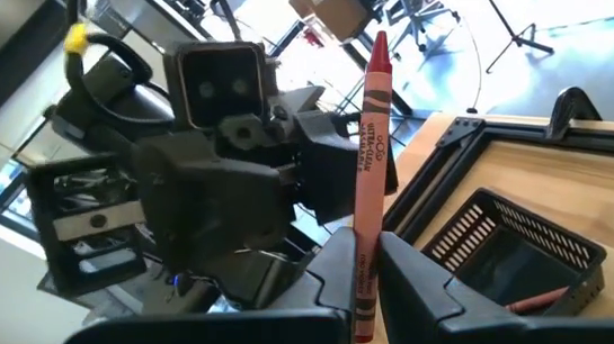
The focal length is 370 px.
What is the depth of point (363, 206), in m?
0.096
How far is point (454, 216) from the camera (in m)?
0.410
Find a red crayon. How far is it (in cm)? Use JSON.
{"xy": [376, 87], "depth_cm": 9.4}
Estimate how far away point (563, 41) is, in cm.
203.3
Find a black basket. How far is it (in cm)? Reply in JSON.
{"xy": [512, 254], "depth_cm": 38.8}
